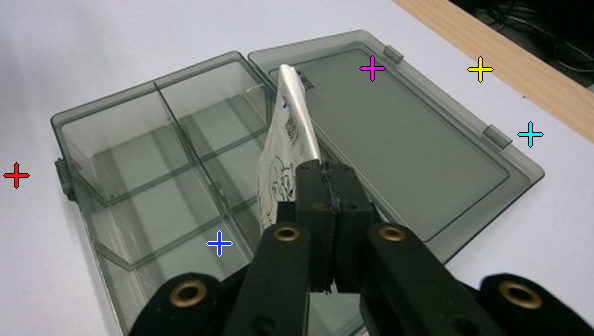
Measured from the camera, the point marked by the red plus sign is 209mm away.
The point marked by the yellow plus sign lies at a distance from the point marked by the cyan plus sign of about 81mm.
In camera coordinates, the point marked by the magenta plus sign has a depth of 276mm.
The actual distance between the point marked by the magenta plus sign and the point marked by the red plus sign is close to 287mm.
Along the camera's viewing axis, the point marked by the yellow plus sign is 291mm out.
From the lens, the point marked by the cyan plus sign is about 248mm away.
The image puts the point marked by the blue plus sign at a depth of 188mm.
